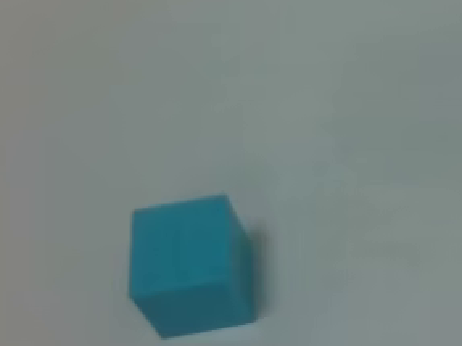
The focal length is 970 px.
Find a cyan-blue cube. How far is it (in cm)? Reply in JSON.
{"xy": [192, 263], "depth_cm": 39.1}
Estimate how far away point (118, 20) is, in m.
0.551
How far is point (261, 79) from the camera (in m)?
0.504
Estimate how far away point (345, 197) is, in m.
0.450
